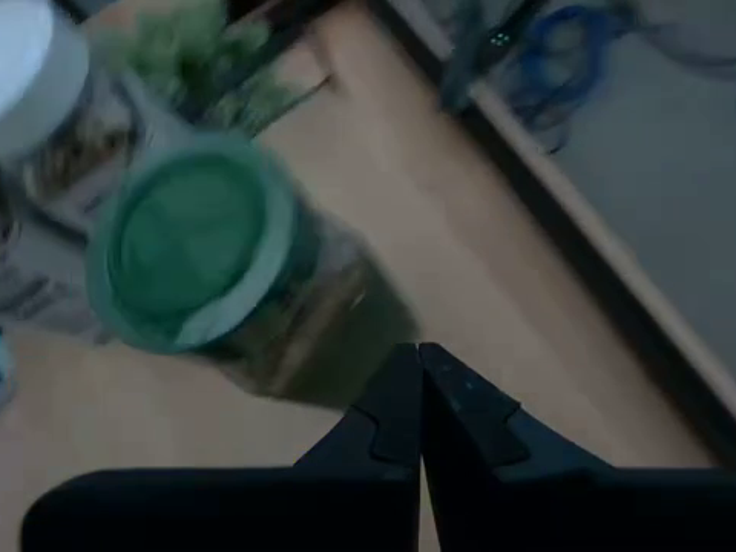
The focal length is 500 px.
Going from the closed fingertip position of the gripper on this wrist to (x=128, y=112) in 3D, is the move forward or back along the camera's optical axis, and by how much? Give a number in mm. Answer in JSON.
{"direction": "forward", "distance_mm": 43}

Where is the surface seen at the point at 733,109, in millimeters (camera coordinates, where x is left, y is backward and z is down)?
(-814, -1093, -370)

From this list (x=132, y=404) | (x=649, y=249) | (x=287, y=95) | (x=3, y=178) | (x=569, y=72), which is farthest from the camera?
(x=569, y=72)

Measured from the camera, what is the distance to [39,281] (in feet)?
0.555

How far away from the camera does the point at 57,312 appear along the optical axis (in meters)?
0.186

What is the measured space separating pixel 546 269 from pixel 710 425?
0.125m

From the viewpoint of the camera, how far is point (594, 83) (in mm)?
1197

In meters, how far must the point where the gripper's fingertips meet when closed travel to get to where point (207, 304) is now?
0.047

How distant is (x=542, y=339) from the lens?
0.309m

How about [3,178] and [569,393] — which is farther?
[569,393]

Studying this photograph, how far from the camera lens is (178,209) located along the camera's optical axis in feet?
0.369

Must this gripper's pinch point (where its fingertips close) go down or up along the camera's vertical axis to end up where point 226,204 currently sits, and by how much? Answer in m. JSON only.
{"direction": "up", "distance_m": 0.035}

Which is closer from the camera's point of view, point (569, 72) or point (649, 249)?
point (649, 249)

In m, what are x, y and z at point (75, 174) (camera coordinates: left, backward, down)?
(0.087, -0.147, -0.030)

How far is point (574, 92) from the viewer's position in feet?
3.952

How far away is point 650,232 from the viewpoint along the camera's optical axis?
1053 millimetres

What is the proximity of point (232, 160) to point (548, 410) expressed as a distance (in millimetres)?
253

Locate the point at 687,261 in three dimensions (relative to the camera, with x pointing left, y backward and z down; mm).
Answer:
(-660, -1015, -30)

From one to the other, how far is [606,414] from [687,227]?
3.082ft

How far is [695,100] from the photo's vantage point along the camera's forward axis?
3.684 ft

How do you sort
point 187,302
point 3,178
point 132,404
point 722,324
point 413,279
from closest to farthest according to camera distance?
point 187,302, point 3,178, point 413,279, point 132,404, point 722,324

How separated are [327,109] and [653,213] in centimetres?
92.2

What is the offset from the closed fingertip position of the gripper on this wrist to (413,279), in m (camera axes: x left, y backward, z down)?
(-0.020, -0.235, -0.016)

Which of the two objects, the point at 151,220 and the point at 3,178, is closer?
the point at 151,220

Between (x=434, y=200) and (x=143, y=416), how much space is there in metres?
0.267

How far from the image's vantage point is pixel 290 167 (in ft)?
1.318

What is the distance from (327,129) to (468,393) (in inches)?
14.04
